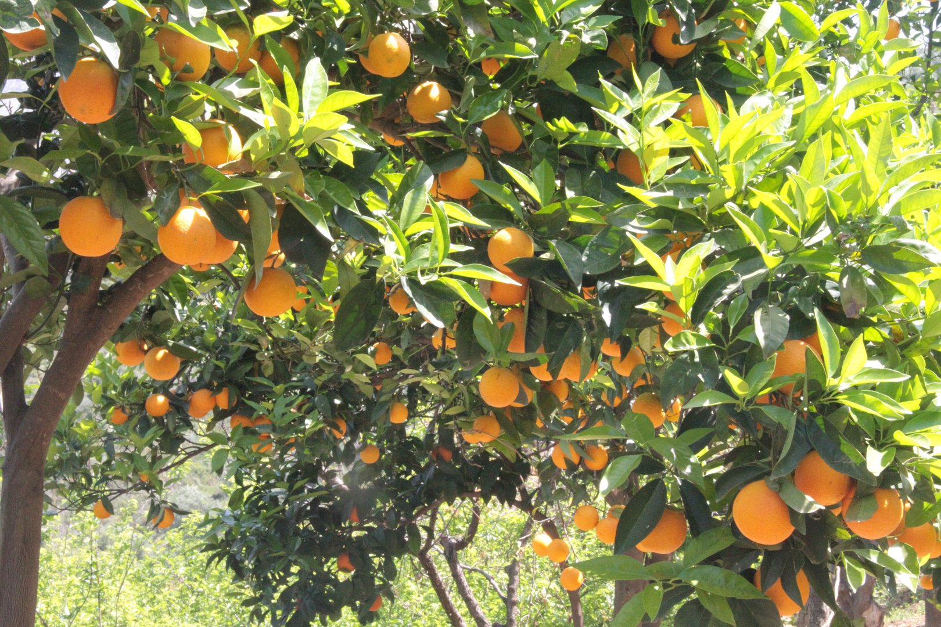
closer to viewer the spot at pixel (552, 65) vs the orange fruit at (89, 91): the orange fruit at (89, 91)
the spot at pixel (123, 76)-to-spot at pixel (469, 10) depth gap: 0.33 metres
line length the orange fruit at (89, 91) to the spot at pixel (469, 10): 0.62 metres
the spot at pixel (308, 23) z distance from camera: 1.42 metres
